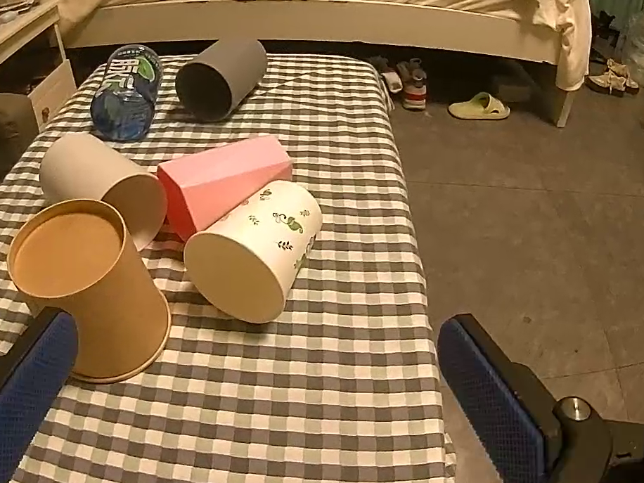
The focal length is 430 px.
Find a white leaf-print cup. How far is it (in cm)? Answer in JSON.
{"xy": [257, 249], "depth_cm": 24.0}
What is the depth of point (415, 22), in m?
1.196
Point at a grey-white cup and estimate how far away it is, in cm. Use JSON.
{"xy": [105, 176], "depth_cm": 28.9}
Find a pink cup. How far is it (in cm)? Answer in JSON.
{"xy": [226, 176], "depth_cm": 30.8}
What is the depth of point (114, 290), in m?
0.213
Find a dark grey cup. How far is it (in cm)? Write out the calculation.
Location: (221, 76)
Opposite edges: (200, 52), (243, 100)
Size in pixels = √((243 - 200)² + (100 - 52)²) = 64 px
Physical size ≈ 6.7 cm
Depth = focal length · physical size / size in pixels = 430 · 6.7 / 64 = 45.0 cm
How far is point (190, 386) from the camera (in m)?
0.241
